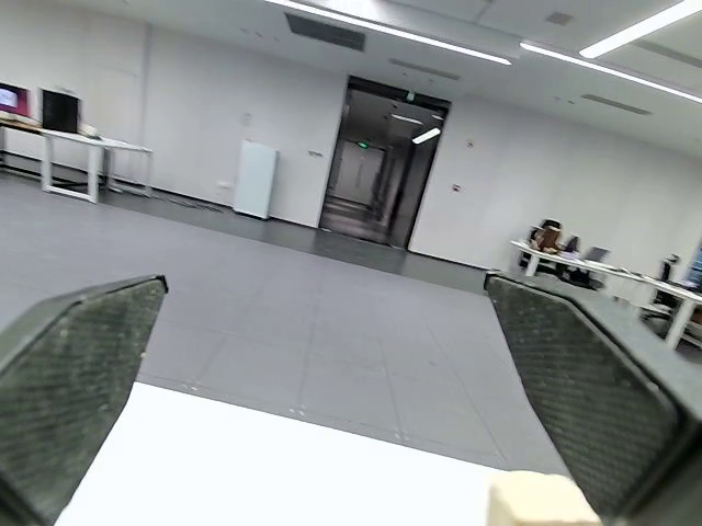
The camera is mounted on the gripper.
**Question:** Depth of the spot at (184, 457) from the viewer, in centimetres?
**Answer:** 35.7 cm

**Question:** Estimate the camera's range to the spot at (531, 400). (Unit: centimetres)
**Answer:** 7.8 cm

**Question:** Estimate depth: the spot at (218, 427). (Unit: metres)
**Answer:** 0.406 m

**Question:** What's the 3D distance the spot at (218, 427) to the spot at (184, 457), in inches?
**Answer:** 2.1 in

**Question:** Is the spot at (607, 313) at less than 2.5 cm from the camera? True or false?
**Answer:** false

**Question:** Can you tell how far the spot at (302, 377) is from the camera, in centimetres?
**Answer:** 166.8 cm

